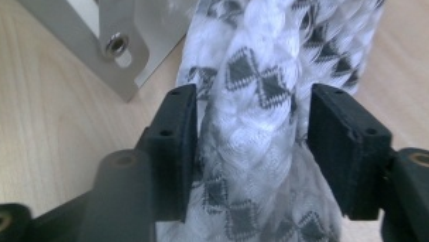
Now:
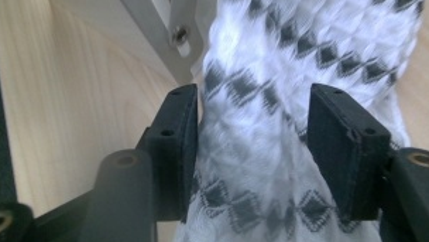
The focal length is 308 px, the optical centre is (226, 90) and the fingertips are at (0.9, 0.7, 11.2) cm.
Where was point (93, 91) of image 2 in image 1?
[21, 102]
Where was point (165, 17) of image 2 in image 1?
[94, 25]
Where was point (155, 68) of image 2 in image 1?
[94, 78]
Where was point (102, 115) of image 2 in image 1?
[30, 131]
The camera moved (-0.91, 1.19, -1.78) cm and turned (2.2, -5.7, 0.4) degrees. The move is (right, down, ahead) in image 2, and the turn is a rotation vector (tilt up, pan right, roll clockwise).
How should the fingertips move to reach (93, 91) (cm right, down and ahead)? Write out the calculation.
Same point in image 1: (21, 102)
Lens distortion: small
Corrected for the turn = (21, 102) rotated by (-2.2, 5.7, -0.4) degrees = (62, 114)
Disparity in x = 62 - 93 = -31 px
Pixels from centre = 62 - 226 = -164 px
Depth = (focal length · move right - pixels from centre · move ahead) / disparity = (308 · (-0.91) - (-164) · (-1.78)) / (-31) = (-280.28 - 291.92) / (-31) = -572.2 / (-31) = 18.5 cm
Right of the camera = (x - centre x) · depth / focal length = (93 - 226) · 18.5 / 308 = -8.0 cm
Down from the camera = (y - centre y) · depth / focal length = (91 - 90) · 18.5 / 308 = 0.1 cm
From the fingertips = (right, down, depth) - fingertips = (-8.0, 0.1, 18.5) - (0.9, 0.7, 11.2) = (-8.9, -0.6, 7.3) cm
Is that point where the fingertips would close? no
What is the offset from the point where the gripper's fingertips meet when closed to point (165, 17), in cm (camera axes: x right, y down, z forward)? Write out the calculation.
Same point in image 1: (94, 25)
Lens distortion: small
Corrected for the turn = (94, 25) rotated by (-2.2, 5.7, -0.4) degrees = (129, 40)
Disparity in x = 129 - 165 = -36 px
Pixels from centre = 129 - 226 = -97 px
Depth = (focal length · move right - pixels from centre · move ahead) / disparity = (308 · (-0.91) - (-97) · (-1.78)) / (-36) = (-280.28 - 172.66) / (-36) = -452.94 / (-36) = 12.6 cm
Right of the camera = (x - centre x) · depth / focal length = (165 - 226) · 12.6 / 308 = -2.5 cm
Down from the camera = (y - centre y) · depth / focal length = (17 - 90) · 12.6 / 308 = -3.0 cm
From the fingertips = (right, down, depth) - fingertips = (-2.5, -3.0, 12.6) - (0.9, 0.7, 11.2) = (-3.4, -3.7, 1.4) cm
Is that point where the fingertips would close? no
